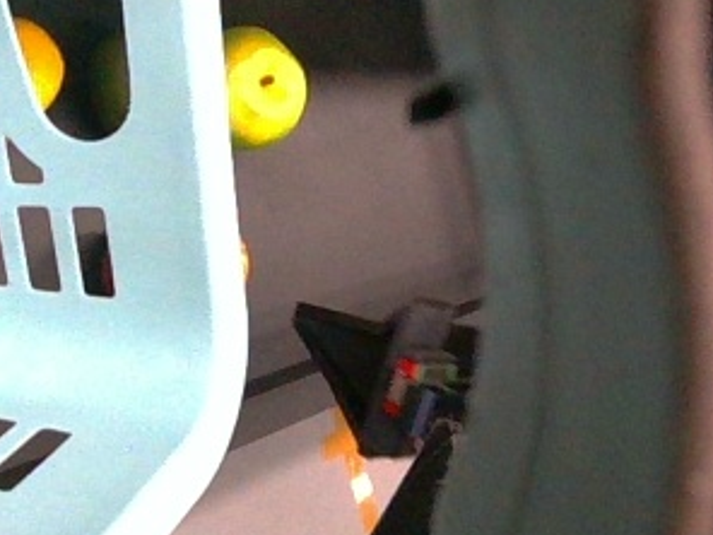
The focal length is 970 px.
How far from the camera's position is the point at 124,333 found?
0.835ft

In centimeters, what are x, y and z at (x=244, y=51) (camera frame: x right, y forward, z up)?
(-6.9, 60.3, 13.4)

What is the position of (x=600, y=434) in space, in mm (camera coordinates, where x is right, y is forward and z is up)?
(17, 67, -12)

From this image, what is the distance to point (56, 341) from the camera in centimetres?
26.1

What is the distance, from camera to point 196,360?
0.806ft

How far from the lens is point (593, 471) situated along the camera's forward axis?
0.222ft

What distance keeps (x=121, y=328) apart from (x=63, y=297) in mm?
19

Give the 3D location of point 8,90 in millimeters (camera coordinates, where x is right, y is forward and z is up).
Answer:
(-85, 242, 44)

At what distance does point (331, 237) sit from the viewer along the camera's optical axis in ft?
2.363

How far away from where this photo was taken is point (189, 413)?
0.240 metres

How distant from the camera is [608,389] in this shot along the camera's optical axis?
2.61 inches

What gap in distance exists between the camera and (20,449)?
9.37 inches

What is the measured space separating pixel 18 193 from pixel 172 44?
0.066 m

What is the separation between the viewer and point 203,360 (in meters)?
0.245
